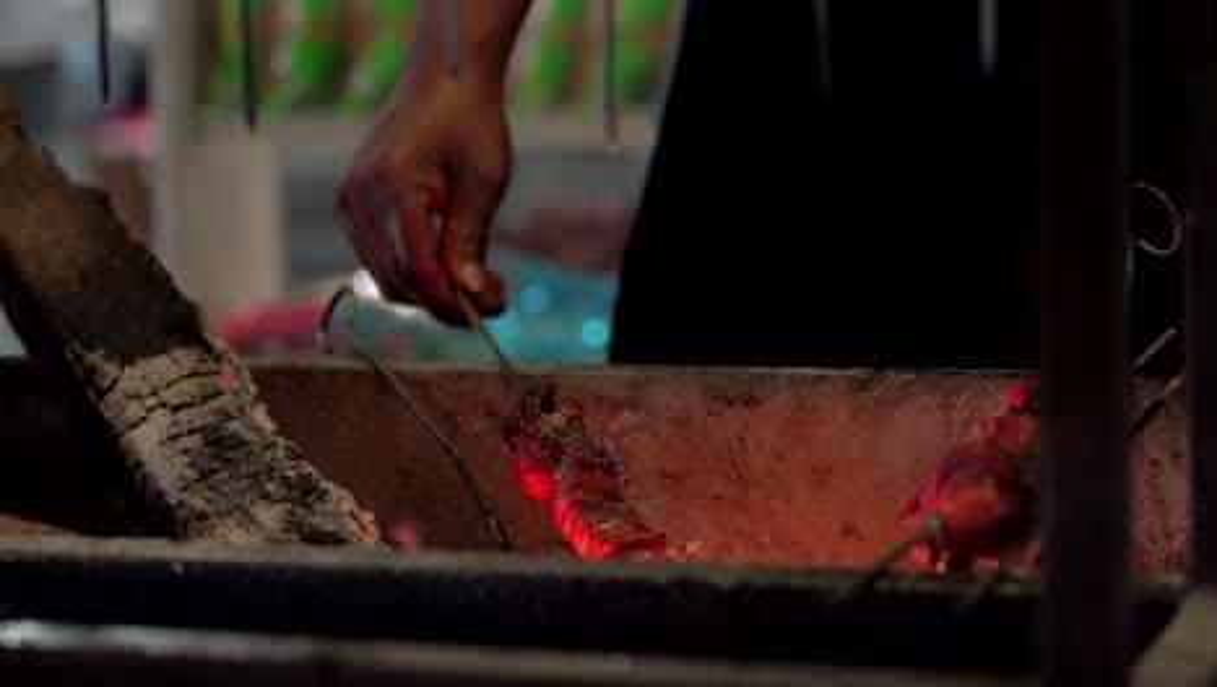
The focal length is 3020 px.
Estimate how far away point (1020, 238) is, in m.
2.33
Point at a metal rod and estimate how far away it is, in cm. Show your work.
Location: (412, 407)
Endpoints: (331, 300), (510, 547)
Size in pixels = √((510 - 331)² + (547 - 300)²) = 305 px
Real size ≈ 22.4 cm
Depth = focal length · real size / size in pixels = 3020 · 22.4 / 305 = 221.8 cm
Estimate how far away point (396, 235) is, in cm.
214.8
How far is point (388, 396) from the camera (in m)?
2.12
